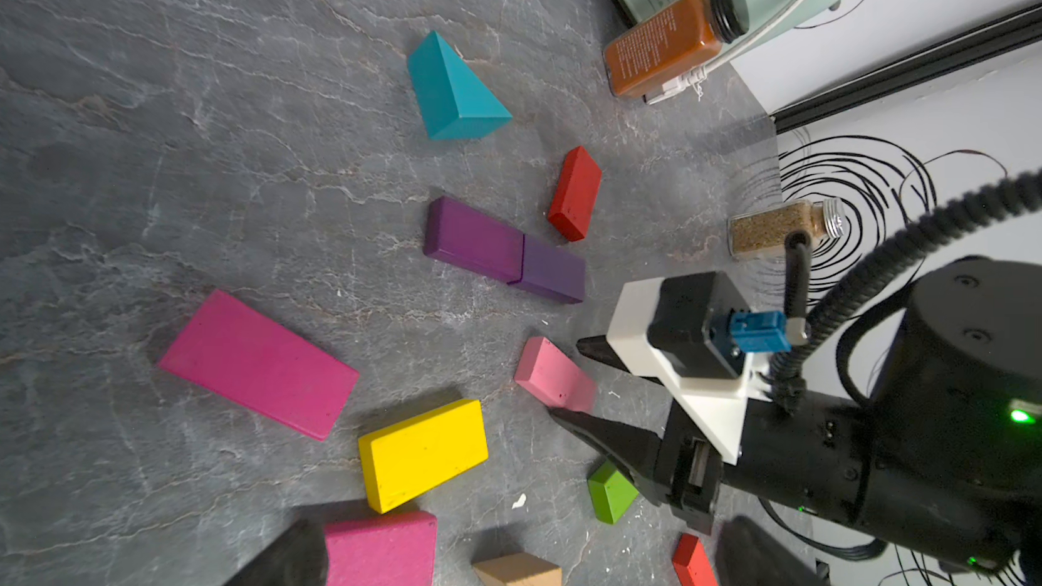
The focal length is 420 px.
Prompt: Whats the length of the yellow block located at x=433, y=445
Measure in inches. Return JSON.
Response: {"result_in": 2.4}

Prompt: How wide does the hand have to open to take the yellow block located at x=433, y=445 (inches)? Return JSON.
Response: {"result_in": 1.3}

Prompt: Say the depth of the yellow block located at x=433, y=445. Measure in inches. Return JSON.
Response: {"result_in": 7.8}

